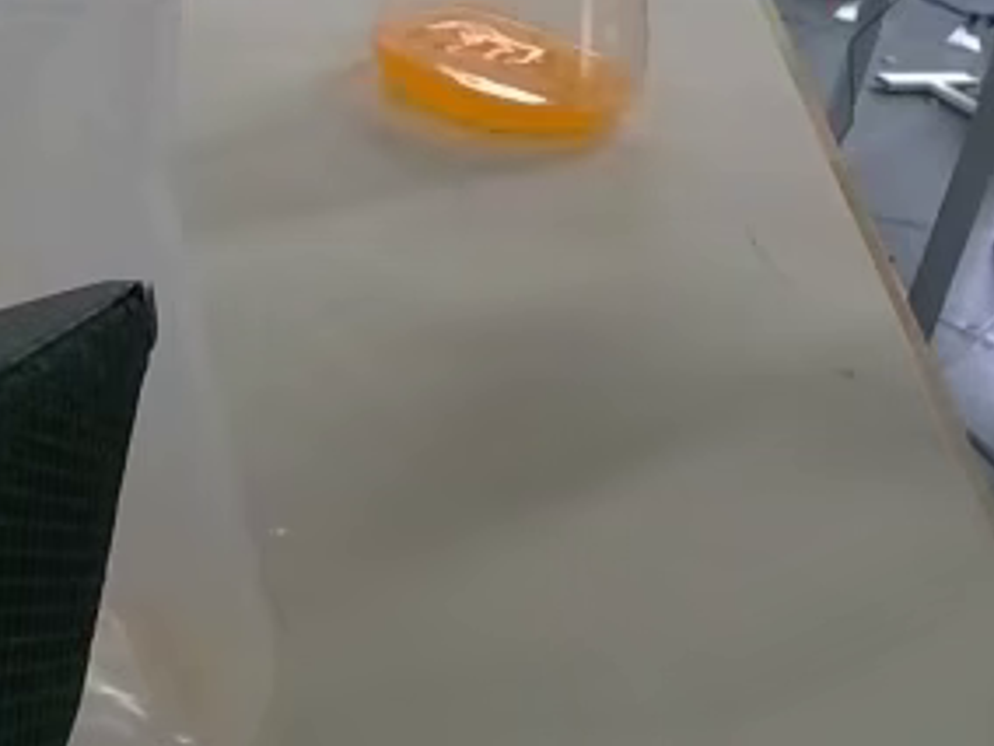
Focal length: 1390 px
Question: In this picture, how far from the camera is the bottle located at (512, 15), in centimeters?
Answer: 44.3 cm or so.

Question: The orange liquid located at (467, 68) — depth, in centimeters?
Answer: 45.4 cm from the camera.

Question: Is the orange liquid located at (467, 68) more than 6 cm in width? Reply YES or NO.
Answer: NO

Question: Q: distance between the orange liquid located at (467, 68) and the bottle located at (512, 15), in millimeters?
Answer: approx 24 mm

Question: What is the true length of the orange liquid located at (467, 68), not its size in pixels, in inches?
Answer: Maybe 3.4 in.

